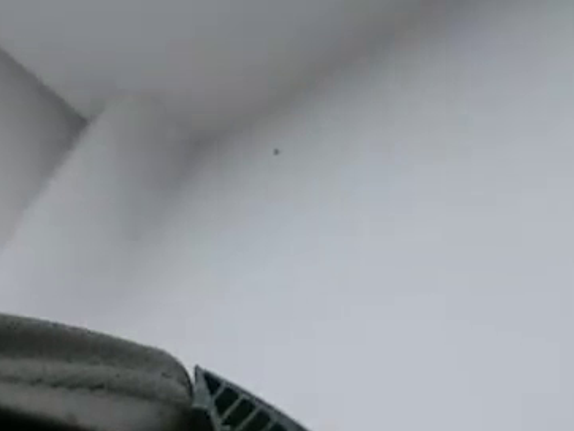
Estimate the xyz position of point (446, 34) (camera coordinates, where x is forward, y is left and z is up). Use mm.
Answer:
(735, -155, 178)

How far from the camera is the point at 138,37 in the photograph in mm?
932

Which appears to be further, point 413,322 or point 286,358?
point 286,358

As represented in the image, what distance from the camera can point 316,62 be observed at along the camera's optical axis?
2.876 ft

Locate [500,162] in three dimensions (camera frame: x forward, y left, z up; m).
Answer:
(0.540, -0.154, 0.038)

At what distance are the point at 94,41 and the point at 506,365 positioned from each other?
0.741 m

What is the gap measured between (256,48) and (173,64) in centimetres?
12.8

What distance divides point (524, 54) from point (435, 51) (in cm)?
12.7

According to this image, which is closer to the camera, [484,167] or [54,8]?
[484,167]

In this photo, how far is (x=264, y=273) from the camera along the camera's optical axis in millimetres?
670

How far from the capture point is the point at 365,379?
481 mm

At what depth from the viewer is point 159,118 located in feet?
3.394

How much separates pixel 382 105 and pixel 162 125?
414mm

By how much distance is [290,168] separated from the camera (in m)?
0.780

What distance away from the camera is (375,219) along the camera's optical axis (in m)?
0.601

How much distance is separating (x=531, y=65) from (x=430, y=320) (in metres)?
0.243

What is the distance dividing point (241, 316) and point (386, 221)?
6.24 inches

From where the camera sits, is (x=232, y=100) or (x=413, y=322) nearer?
(x=413, y=322)

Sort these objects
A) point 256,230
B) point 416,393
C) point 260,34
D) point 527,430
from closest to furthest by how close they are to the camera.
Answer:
point 527,430 < point 416,393 < point 256,230 < point 260,34

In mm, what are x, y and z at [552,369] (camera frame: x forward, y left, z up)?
(389, -140, -82)

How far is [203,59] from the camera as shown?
929 millimetres

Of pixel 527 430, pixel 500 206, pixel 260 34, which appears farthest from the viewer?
pixel 260 34

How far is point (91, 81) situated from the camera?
1.025m
